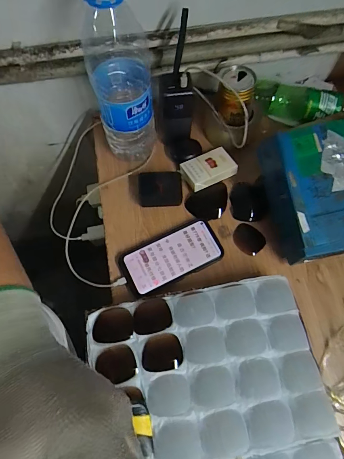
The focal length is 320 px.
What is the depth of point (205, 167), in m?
0.575
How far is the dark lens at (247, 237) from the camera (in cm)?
55.9
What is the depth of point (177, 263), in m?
0.530
